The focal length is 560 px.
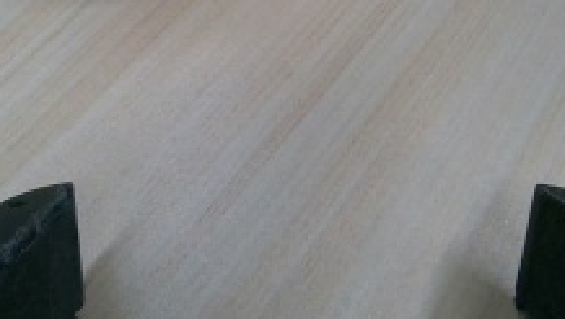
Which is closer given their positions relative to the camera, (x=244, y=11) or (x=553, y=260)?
(x=553, y=260)

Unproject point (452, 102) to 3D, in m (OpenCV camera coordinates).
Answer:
(0.037, -0.013, 0.127)

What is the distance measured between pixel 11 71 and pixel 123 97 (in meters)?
0.027

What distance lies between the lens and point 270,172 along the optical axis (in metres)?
0.116

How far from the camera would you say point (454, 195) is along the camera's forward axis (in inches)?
4.56

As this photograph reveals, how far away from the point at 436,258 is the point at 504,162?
2.7 centimetres

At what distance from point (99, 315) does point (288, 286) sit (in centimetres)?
3.5

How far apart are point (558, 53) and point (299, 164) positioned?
0.069 metres

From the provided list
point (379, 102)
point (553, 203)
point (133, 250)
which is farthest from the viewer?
point (379, 102)

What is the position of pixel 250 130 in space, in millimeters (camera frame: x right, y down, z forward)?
(-7, -6, 121)

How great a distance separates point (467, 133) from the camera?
12.3cm

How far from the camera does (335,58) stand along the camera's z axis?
132mm

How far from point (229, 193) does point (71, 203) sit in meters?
0.037

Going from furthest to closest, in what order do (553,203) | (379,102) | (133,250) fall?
(379,102)
(133,250)
(553,203)

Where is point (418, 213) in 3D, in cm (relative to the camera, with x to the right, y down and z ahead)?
(2.7, 1.1, 11.3)

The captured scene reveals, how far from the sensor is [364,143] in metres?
0.121

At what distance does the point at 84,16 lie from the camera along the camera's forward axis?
0.135 metres

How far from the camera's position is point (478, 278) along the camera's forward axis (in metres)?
0.107

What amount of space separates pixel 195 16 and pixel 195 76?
18 millimetres

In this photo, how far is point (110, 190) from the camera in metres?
0.112

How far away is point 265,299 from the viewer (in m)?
0.103

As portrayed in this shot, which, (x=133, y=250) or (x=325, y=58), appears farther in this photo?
(x=325, y=58)
